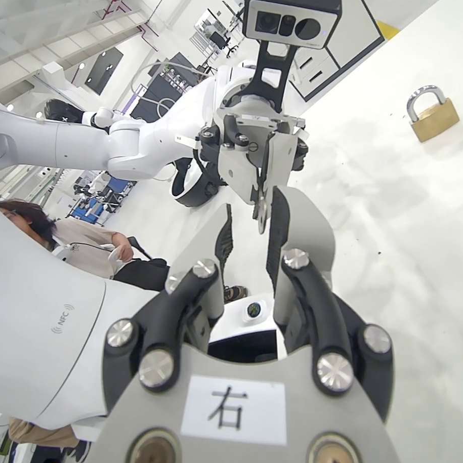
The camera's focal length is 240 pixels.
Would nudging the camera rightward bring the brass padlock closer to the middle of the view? Yes
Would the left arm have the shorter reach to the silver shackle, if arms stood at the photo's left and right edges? No
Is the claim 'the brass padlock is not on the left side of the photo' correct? Yes
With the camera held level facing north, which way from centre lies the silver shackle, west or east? East
